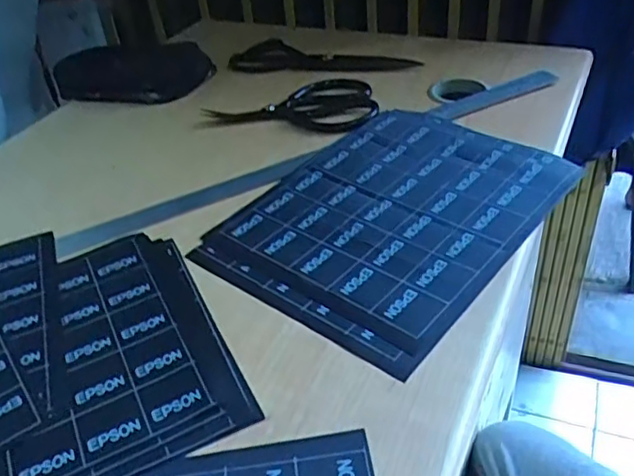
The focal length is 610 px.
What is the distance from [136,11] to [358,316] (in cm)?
96.1

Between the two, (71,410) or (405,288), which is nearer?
(71,410)

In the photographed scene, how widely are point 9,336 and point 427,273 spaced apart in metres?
0.311

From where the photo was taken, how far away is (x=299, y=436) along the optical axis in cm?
35.4

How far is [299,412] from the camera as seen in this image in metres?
0.368

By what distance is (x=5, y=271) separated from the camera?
1.655 ft

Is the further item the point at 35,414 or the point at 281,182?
the point at 281,182

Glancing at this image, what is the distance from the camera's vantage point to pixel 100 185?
0.628 metres

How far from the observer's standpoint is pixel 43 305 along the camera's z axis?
467 millimetres

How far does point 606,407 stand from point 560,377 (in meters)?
0.119

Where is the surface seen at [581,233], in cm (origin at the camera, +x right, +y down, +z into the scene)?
(45.1, -0.8, 103.9)

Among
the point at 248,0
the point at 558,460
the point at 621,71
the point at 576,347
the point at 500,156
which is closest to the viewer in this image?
the point at 500,156

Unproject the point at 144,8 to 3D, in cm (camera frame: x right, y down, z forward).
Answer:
(-32.8, -43.5, 115.6)

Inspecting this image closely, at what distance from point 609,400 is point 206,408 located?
1031 mm

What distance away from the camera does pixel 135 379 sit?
0.402m

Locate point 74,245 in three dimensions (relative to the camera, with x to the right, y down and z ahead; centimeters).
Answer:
(-21.0, 0.7, 52.6)

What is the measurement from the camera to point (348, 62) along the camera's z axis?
0.743 m

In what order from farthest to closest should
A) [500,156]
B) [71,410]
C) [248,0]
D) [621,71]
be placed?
[248,0], [621,71], [500,156], [71,410]

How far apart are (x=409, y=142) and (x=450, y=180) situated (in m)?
0.078

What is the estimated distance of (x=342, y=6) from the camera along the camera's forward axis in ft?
3.519

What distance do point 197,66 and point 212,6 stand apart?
16.12 inches

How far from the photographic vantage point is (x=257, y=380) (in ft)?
1.288
